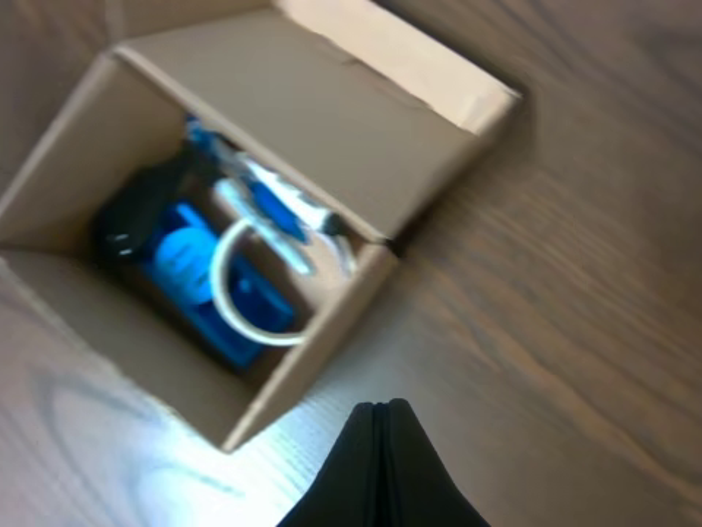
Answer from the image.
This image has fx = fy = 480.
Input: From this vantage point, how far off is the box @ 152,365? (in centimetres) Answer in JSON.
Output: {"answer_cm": 29.2}
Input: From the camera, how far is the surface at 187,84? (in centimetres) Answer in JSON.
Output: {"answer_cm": 26.9}
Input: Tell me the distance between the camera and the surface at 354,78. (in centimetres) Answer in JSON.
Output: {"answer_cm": 33.1}
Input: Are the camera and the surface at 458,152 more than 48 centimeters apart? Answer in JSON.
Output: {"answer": false}
